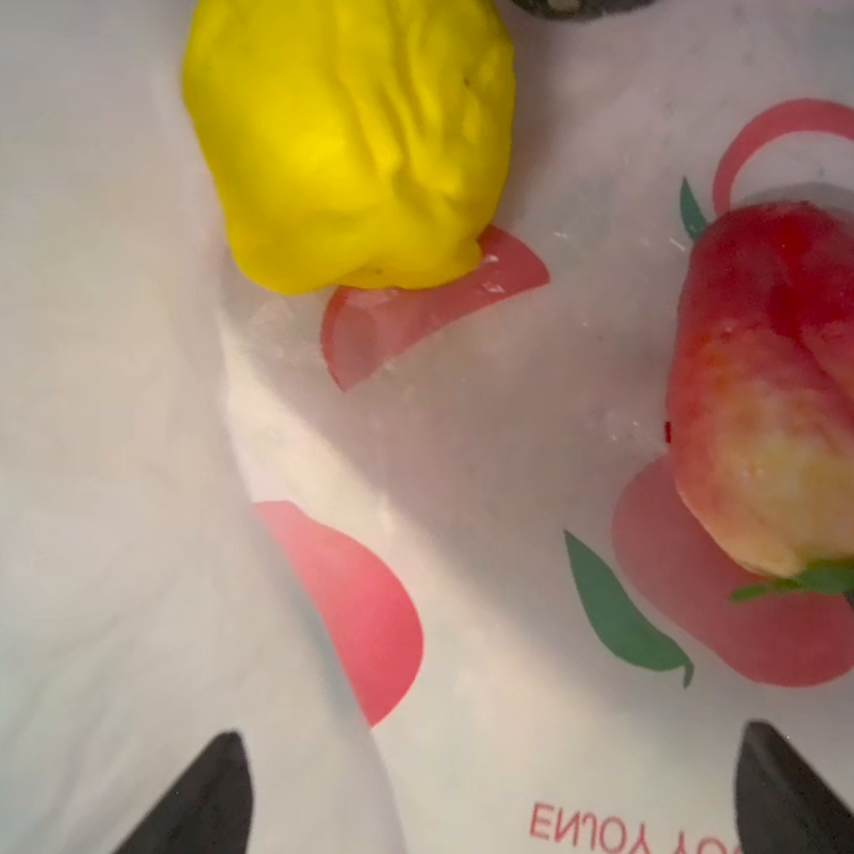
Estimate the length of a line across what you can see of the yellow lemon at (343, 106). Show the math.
Real size ≈ 6.4 cm
Opposite edges: (189, 113), (515, 99)
Size in pixels = sqrt((515 - 189)^2 + (113 - 99)^2) = 326 px
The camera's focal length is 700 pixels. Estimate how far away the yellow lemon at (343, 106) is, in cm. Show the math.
Depth = focal length * real size / size in pixels = 700 * 6.4 / 326 = 13.7 cm
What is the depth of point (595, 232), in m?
0.17
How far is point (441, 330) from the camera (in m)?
0.18
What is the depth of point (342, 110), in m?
0.12
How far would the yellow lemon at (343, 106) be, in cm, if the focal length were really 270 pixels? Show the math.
Depth = focal length * real size / size in pixels = 270 * 6.4 / 326 = 5.3 cm
